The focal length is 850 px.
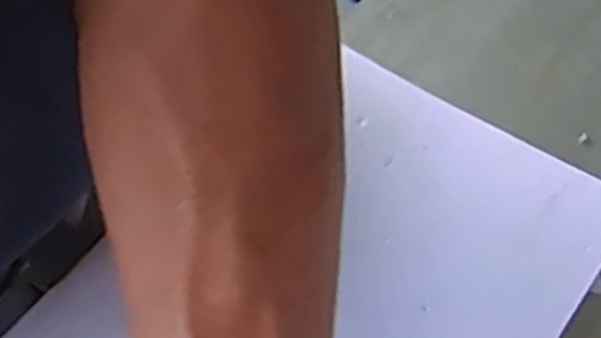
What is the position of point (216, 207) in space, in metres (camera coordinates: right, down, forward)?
(-0.021, 0.010, 0.224)

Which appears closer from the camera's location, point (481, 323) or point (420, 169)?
point (481, 323)

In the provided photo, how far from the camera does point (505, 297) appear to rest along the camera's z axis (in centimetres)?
40.7

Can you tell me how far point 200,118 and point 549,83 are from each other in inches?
11.68

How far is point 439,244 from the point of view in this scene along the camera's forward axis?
426 mm

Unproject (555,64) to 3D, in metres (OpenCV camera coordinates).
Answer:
(0.145, -0.060, 0.470)

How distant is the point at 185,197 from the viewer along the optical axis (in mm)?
226

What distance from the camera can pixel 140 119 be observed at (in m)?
0.229

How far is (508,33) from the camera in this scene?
0.487m

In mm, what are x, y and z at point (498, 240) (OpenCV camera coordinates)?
(100, 36, 421)

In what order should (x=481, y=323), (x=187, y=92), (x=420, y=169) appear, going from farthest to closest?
(x=420, y=169) → (x=481, y=323) → (x=187, y=92)

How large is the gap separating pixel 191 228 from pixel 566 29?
329 millimetres

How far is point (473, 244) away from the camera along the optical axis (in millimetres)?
422

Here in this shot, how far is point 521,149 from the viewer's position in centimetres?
44.2

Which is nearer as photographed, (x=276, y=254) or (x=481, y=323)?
(x=276, y=254)

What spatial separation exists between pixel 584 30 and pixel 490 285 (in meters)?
0.171

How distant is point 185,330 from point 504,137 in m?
0.267

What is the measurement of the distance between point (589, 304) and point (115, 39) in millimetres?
278

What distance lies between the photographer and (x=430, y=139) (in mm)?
451

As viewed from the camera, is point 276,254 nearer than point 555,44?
Yes

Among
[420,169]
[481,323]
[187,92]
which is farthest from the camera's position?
[420,169]

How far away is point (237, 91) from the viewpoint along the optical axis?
0.729ft

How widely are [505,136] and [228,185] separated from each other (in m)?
0.259
